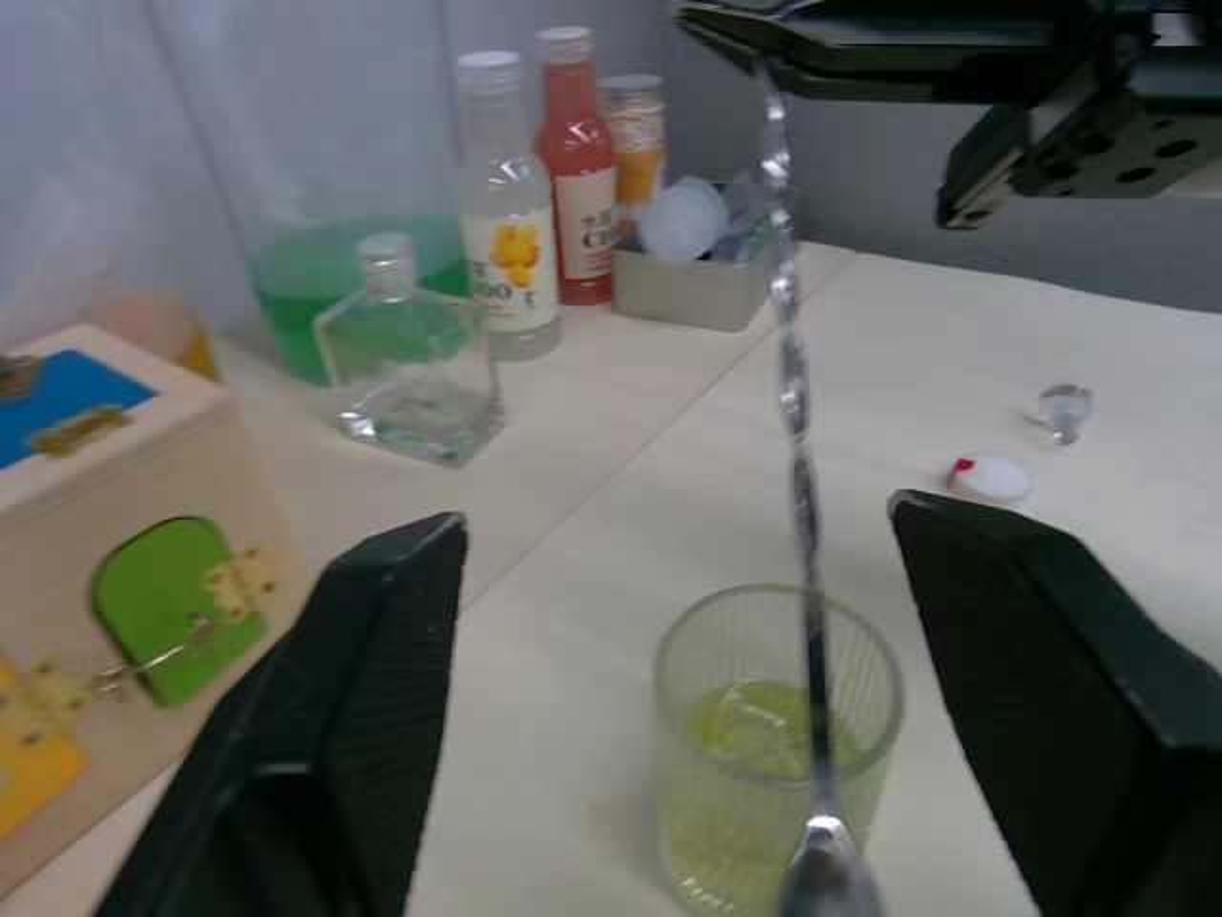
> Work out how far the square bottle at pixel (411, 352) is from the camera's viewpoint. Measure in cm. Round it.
41
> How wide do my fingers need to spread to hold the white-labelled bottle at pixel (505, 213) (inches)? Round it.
2
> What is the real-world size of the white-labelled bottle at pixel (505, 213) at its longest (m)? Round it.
0.20
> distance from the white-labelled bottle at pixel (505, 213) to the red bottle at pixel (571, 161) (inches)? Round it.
4
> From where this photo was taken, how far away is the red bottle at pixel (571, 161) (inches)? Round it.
22
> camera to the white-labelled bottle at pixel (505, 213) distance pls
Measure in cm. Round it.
49
